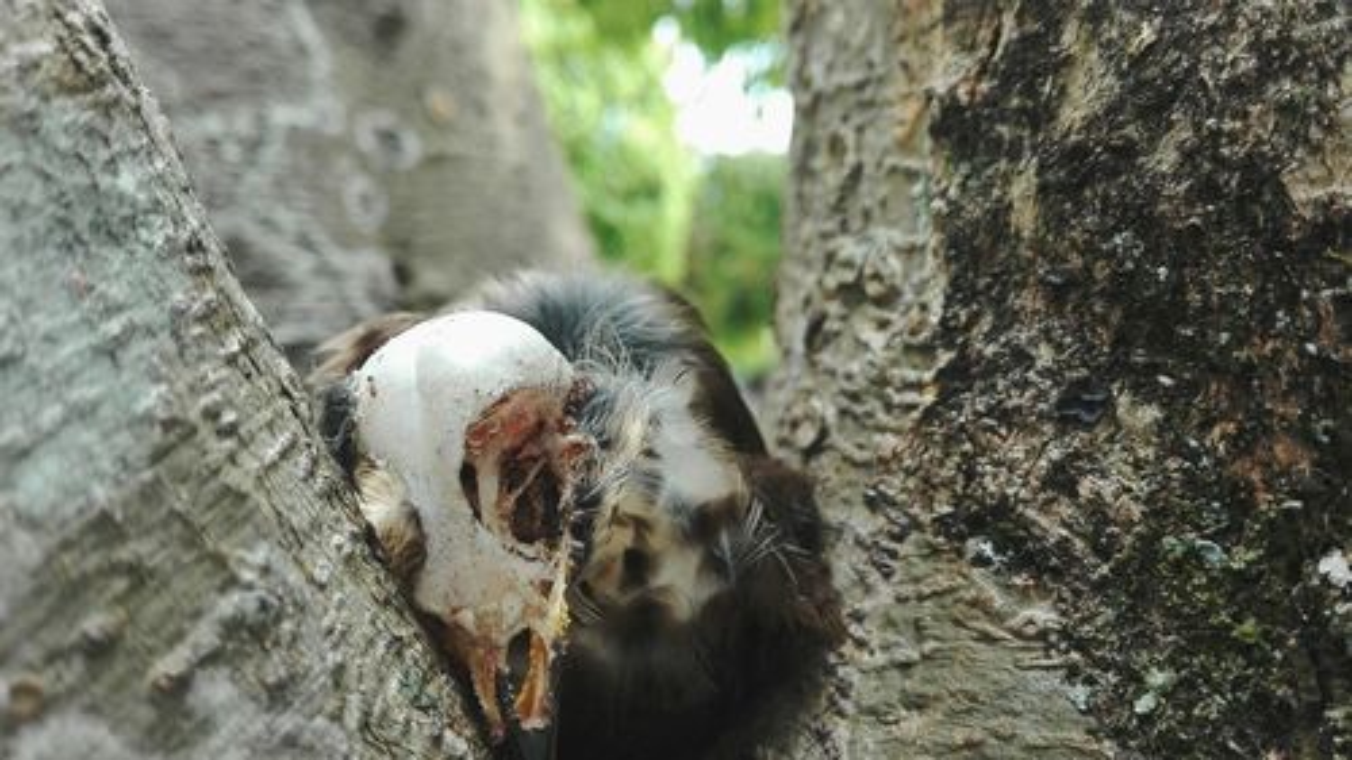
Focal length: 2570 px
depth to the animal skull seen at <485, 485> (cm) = 18
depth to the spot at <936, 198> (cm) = 20
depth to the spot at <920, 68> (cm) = 20
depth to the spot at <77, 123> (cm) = 17
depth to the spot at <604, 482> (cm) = 19
